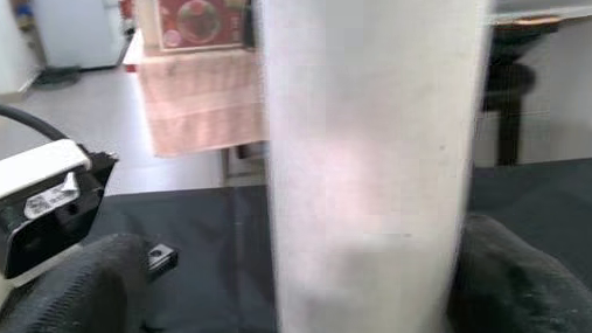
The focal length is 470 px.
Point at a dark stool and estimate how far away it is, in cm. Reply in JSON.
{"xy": [512, 82], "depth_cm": 82.3}
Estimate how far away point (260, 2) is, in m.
0.06
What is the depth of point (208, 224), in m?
0.41
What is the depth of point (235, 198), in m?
0.44
